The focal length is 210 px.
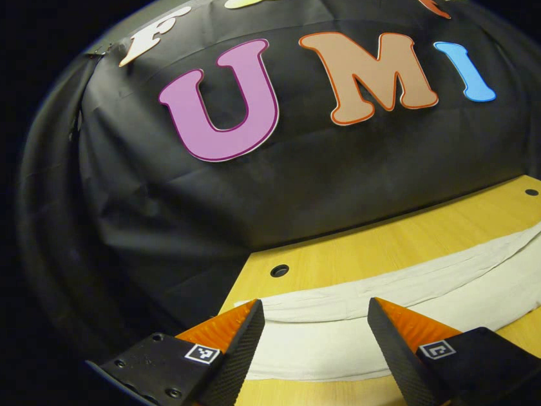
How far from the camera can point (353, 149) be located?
433mm

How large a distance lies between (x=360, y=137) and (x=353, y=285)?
0.37 m

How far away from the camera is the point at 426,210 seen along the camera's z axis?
0.49 meters

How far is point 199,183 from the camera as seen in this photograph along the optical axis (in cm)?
50.9

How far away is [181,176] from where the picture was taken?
0.51m

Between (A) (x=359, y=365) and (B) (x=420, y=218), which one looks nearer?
(A) (x=359, y=365)

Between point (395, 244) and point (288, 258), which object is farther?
point (288, 258)

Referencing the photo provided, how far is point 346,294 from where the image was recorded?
338 mm

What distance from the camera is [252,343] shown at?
0.327 feet

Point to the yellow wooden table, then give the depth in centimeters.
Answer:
(418, 235), 41.1 centimeters

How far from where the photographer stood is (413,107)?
0.36 metres

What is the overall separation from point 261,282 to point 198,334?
17.97 inches

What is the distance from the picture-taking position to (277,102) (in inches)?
15.94

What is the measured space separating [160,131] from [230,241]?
16.21 inches

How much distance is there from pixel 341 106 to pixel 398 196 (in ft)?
0.99

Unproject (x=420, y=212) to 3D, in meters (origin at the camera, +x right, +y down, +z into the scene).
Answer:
(0.443, 0.027, 0.497)

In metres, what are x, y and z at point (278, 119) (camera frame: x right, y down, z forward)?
(0.010, -0.208, 0.421)

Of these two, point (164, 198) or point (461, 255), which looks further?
point (164, 198)
